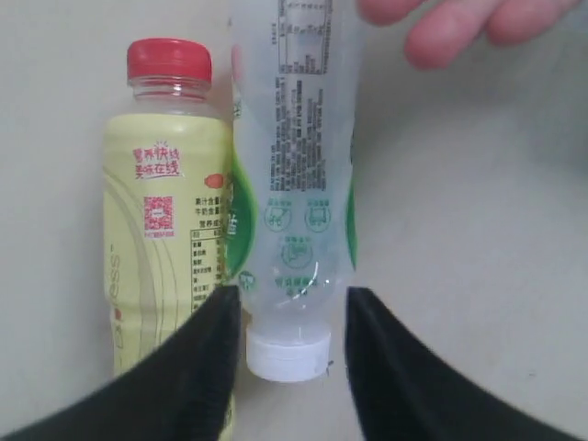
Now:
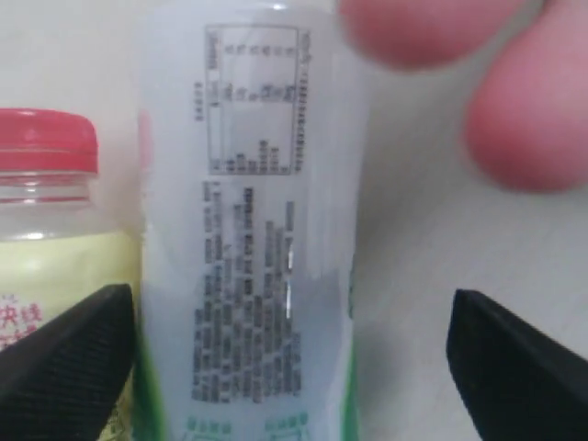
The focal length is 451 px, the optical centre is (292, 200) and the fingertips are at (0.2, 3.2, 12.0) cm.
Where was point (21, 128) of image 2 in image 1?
[172, 50]
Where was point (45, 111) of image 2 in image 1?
[185, 41]
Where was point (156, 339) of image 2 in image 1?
[249, 163]
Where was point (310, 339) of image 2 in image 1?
[330, 164]
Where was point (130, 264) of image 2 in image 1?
[226, 138]
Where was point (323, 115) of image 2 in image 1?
[339, 43]
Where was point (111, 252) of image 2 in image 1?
[216, 128]
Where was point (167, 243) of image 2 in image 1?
[255, 112]
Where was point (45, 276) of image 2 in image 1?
[183, 134]
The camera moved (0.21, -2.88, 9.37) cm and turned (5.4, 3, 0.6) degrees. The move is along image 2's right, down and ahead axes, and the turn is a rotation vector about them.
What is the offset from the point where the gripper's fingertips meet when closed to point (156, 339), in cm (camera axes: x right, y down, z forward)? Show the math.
Match in image 1: (249, 163)
Lens distortion: small
With the camera's turn undone = (249, 163) rotated by (-5.4, -3, -0.6) degrees = (225, 206)
Shift in y = 206 - 339 = -133 px
Pixels from centre = 206 - 200 = 6 px
Depth = (focal length × move down - pixels from centre × move ahead) / shift = (451 × (-2.88) - 6 × 9.37) / (-133) = (-1298.88 - 56.22) / (-133) = -1355.1 / (-133) = 10.2 cm
Right of the camera = (x - centre x) × depth / focal length = (156 - 292) × 10.2 / 451 = -3.1 cm
Down from the camera = (y - centre y) × depth / focal length = (339 - 200) × 10.2 / 451 = 3.1 cm
From the fingertips = (right, down, depth) - fingertips = (-3.1, 3.1, 10.2) - (0.2, 3.2, 12.0) = (-3.3, -0.1, -1.8) cm
Between the fingers? maybe
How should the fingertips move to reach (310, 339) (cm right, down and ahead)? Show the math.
Match in image 1: (330, 164)
Lens distortion: small
With the camera's turn undone = (330, 164) rotated by (-5.4, -3, -0.6) degrees = (306, 206)
Shift in y = 206 - 339 = -133 px
Pixels from centre = 206 - 200 = 6 px
Depth = (focal length × move down - pixels from centre × move ahead) / shift = (451 × (-2.88) - 6 × 9.37) / (-133) = (-1298.88 - 56.22) / (-133) = -1355.1 / (-133) = 10.2 cm
Right of the camera = (x - centre x) × depth / focal length = (310 - 292) × 10.2 / 451 = 0.4 cm
Down from the camera = (y - centre y) × depth / focal length = (339 - 200) × 10.2 / 451 = 3.1 cm
From the fingertips = (right, down, depth) - fingertips = (0.4, 3.1, 10.2) - (0.2, 3.2, 12.0) = (0.2, -0.1, -1.8) cm
Between the fingers? yes
